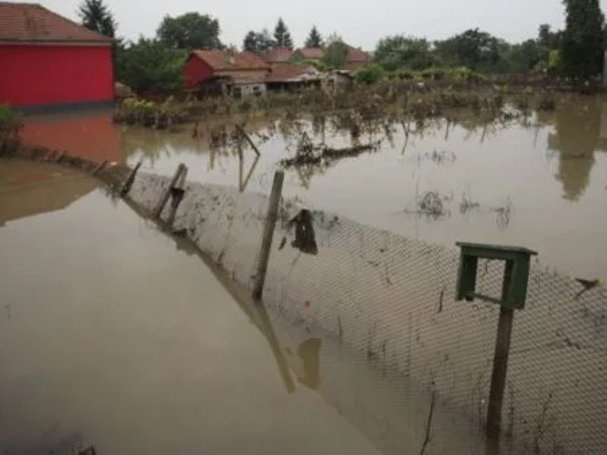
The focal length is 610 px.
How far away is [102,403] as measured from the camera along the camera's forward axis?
5270 mm

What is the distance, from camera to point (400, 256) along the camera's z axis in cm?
767

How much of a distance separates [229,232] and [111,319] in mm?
3026

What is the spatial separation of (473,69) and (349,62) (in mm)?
14008

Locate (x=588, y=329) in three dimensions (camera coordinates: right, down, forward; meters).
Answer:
(2.74, 0.97, 5.73)

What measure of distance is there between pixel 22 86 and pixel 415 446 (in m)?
28.6

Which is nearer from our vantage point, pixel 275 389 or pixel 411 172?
pixel 275 389

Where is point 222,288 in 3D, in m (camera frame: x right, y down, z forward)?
(-1.01, 0.77, 7.68)

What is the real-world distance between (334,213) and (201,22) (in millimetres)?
73447

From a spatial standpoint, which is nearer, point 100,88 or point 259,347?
point 259,347

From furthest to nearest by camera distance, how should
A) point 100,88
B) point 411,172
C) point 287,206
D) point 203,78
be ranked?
1. point 203,78
2. point 100,88
3. point 411,172
4. point 287,206

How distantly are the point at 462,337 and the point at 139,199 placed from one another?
826 cm

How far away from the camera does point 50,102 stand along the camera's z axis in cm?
2926

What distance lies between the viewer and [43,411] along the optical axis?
204 inches

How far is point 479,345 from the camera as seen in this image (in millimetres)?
5600

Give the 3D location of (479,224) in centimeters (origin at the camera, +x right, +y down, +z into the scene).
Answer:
(284, -5, 967)

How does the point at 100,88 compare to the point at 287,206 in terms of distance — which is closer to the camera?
the point at 287,206

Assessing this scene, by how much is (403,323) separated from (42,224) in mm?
7759

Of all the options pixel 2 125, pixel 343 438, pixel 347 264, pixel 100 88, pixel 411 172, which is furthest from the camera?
pixel 100 88

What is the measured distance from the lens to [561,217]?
9.92 meters

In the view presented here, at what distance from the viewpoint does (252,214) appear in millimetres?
10242

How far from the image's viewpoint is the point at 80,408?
521 centimetres

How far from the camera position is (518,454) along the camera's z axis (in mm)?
4224
